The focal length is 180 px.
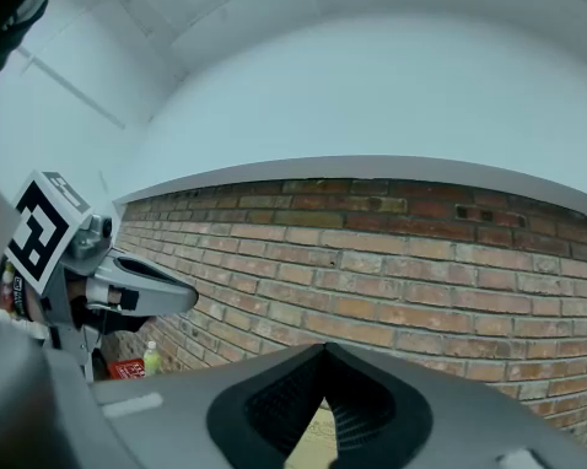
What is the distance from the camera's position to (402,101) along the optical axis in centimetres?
40.3

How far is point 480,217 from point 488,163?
0.516 ft

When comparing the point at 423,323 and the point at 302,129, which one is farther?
the point at 302,129

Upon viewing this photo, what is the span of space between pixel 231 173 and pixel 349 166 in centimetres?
40.2

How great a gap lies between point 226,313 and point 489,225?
0.835 m

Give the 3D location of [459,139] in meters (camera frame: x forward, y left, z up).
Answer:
(0.303, -0.369, 0.236)

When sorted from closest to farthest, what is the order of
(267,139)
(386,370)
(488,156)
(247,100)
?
(386,370), (488,156), (267,139), (247,100)

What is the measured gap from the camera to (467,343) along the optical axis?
267 mm

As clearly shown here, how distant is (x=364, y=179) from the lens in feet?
1.723

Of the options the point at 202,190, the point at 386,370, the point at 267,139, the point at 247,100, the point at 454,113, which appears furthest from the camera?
the point at 202,190

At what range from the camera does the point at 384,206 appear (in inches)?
18.53

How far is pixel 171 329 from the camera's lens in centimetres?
69.7

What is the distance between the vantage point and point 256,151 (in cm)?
55.6

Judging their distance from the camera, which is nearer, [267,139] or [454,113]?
[454,113]

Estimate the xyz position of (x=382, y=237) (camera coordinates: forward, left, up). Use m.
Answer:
(0.447, -0.231, -0.005)

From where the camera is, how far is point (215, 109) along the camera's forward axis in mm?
832

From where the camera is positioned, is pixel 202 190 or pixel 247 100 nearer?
pixel 247 100

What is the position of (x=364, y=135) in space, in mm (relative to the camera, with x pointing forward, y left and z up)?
(413, -165, 249)

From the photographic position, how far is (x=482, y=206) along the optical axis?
344 millimetres

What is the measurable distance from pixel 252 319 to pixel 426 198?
622mm

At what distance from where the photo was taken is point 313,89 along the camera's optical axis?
56.4 cm

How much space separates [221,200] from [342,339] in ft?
2.286

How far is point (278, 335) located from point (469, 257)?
0.557 metres
